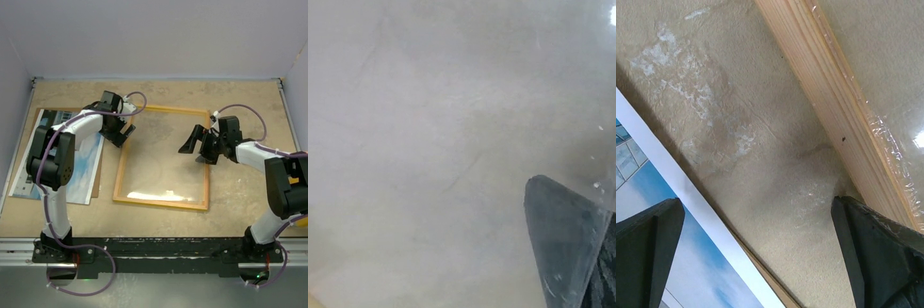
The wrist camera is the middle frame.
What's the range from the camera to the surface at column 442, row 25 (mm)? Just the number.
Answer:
167
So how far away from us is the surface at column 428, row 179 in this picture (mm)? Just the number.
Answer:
201
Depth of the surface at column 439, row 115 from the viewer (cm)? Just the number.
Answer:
18.4
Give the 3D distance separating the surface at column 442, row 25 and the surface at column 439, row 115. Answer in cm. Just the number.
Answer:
3.6
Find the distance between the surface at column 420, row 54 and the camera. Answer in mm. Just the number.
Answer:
178
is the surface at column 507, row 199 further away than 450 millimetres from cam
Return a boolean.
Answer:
false
